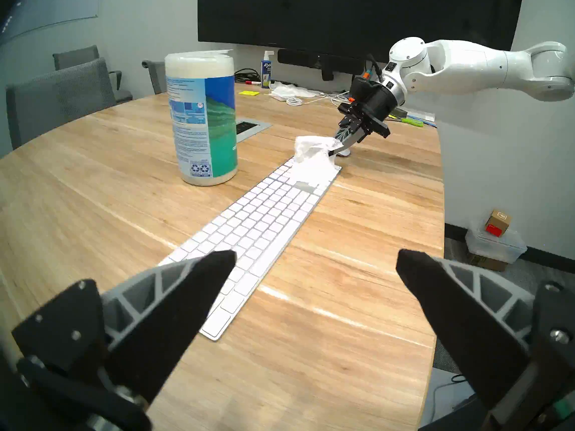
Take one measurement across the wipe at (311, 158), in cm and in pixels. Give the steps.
True size ≈ 8.8 cm
Edge pixels: (294, 155), (334, 164)
Size in the image = sqrt((334 - 294)^2 + (164 - 155)^2) = 41 px
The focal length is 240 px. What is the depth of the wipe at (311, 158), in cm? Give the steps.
Distance from the camera = focal length * true size / size in the image = 240 * 8.8 / 41 = 51.5 cm
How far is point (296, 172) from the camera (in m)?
0.493
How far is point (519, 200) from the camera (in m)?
1.300
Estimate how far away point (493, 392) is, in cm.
5.4
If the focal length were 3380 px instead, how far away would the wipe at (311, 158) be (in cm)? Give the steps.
Distance from the camera = focal length * true size / size in the image = 3380 * 8.8 / 41 = 725.5 cm
